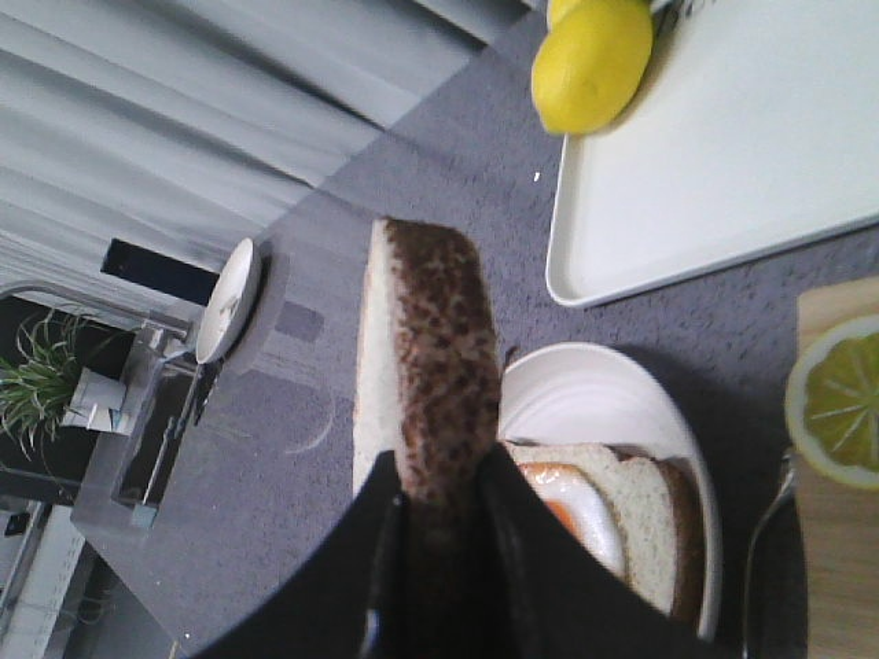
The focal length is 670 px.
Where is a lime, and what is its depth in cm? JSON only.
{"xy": [831, 401], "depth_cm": 22.9}
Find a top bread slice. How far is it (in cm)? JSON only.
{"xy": [651, 500], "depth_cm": 27.0}
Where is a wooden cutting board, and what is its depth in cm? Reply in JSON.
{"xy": [838, 514], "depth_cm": 21.7}
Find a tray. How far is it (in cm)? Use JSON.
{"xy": [739, 157], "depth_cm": 32.9}
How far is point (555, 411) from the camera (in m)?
0.36
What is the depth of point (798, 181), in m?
0.30
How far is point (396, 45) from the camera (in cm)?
67.6
